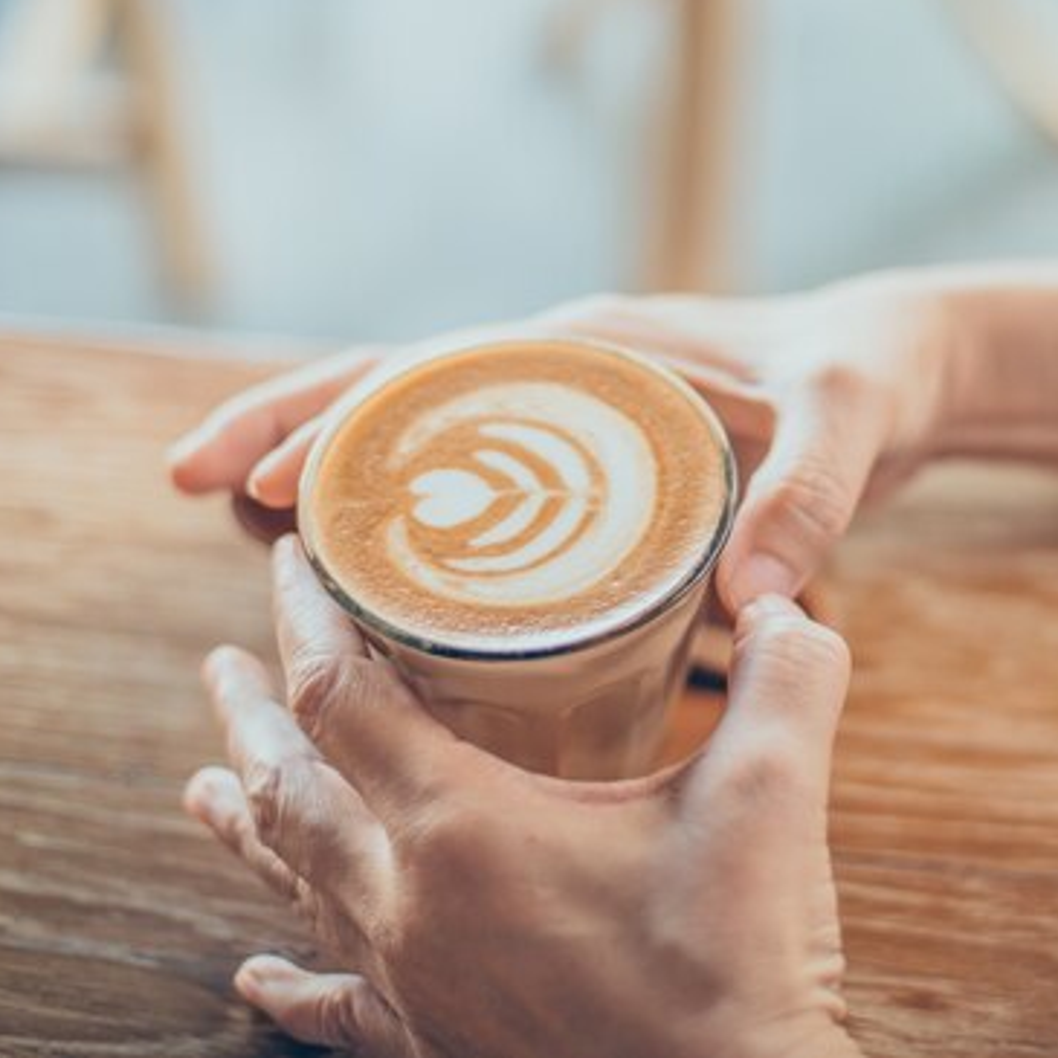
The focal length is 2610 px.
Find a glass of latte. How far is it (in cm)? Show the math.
Pixel: (526, 543)
Endpoints: (404, 363), (659, 752)
Size in pixels = √((659 − 404)² + (752 − 363)²) = 465 px
True size ≈ 9.0 cm
Distance from the camera = focal length × true size / size in pixels = 2610 × 9.0 / 465 = 50.5 cm
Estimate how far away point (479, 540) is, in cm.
49.9
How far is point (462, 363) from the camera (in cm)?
52.9
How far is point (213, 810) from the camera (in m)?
0.511
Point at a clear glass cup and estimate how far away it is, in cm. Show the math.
Pixel: (560, 679)
Endpoints: (305, 552), (671, 702)
Size in pixels = √((671 − 305)² + (702 − 552)²) = 396 px
True size ≈ 7.5 cm
Distance from the camera = focal length × true size / size in pixels = 2610 × 7.5 / 396 = 49.4 cm
